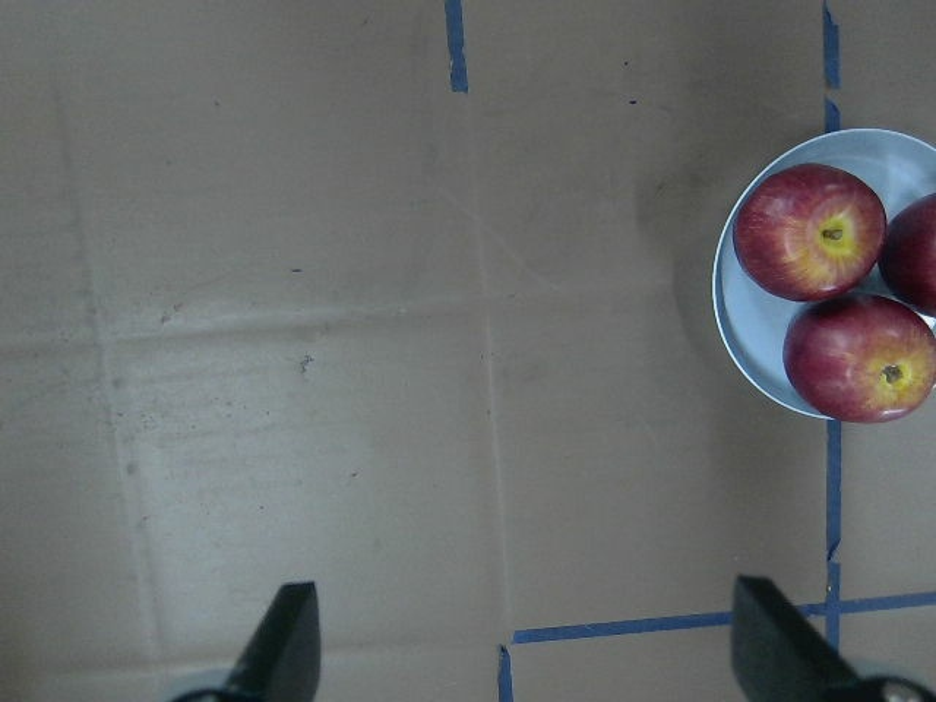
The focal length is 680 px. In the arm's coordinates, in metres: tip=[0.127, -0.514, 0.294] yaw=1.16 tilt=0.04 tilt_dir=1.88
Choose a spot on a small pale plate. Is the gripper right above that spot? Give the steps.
Small pale plate: pixel (892, 161)
Going straight down, the gripper lands at: (481, 405)
Error right in the picture ≈ 0.261 m
Error up in the picture ≈ 0.151 m
Picture right, in the arm's axes = (cos(yaw), sin(yaw)) = (cos(1.16), sin(1.16)) = (0.399, 0.917)
Picture up, in the arm's axes = (-sin(yaw), cos(yaw)) = (-0.917, 0.399)
Move = error right × picture right + error up × picture up = 0.261 × (0.399, 0.917) + 0.151 × (-0.917, 0.399) = (-0.034, 0.300) m
New position = tip + move = (0.127, -0.514) + (-0.034, 0.300) = (0.093, -0.214) m
Distance to move = √((-0.034)² + 0.300²) = 0.302 m
Lined up (within 0.02 m)? 0.302 ≥ 0.02, so no
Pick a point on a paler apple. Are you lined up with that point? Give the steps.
Paler apple: pixel (810, 225)
Going straight down, the gripper lands at: (481, 405)
Error right in the picture ≈ 0.178 m
Error up in the picture ≈ 0.106 m
Picture right, in the arm's axes = (cos(yaw), sin(yaw)) = (cos(1.16), sin(1.16)) = (0.399, 0.917)
Picture up, in the arm's axes = (-sin(yaw), cos(yaw)) = (-0.917, 0.399)
Move = error right × picture right + error up × picture up = 0.178 × (0.399, 0.917) + 0.106 × (-0.917, 0.399) = (-0.026, 0.206) m
New position = tip + move = (0.127, -0.514) + (-0.026, 0.206) = (0.101, -0.308) m
Distance to move = √((-0.026)² + 0.206²) = 0.208 m
Lined up (within 0.02 m)? 0.208 ≥ 0.02, so no
